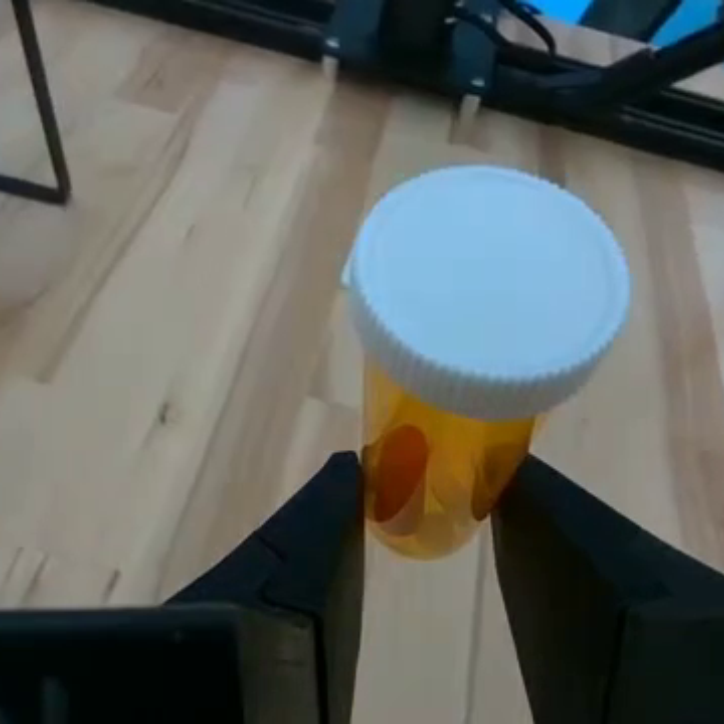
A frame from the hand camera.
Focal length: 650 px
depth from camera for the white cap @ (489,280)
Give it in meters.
0.059 meters
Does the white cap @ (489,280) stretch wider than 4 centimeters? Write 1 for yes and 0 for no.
0
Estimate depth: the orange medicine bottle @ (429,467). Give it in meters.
0.077 meters
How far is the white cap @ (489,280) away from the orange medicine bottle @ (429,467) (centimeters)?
2.7 centimeters
